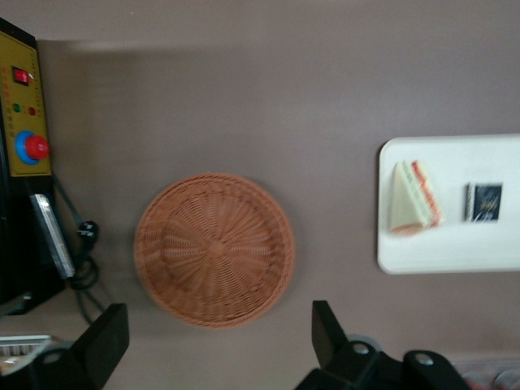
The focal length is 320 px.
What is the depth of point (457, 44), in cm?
58.9
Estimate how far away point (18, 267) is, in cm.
50.5
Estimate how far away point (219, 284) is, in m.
0.626
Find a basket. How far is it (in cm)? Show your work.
Location: (214, 251)
Edges: (159, 195), (271, 307)
Apparent size = sqrt((271 - 159)**2 + (307 - 195)**2) = 158 px
True size ~ 29.3 cm
Distance from the camera = focal length * true size / apparent size = 320 * 29.3 / 158 = 59.3 cm
